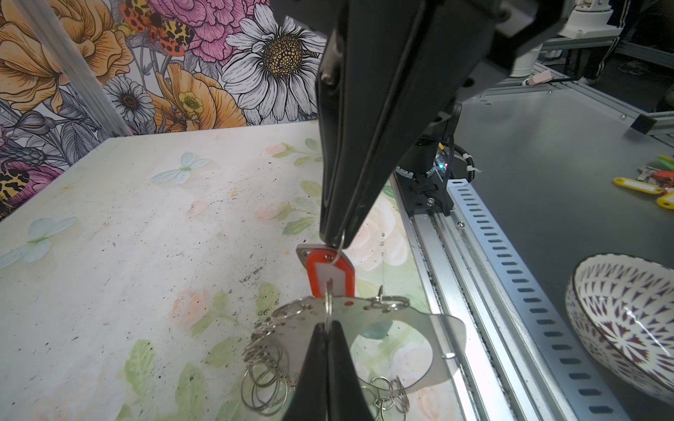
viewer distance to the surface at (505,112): 22 in
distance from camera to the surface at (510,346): 9 in
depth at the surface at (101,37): 22 in
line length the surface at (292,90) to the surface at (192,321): 22 in
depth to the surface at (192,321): 11 in
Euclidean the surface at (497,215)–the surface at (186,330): 17 in
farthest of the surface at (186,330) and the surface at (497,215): The surface at (497,215)
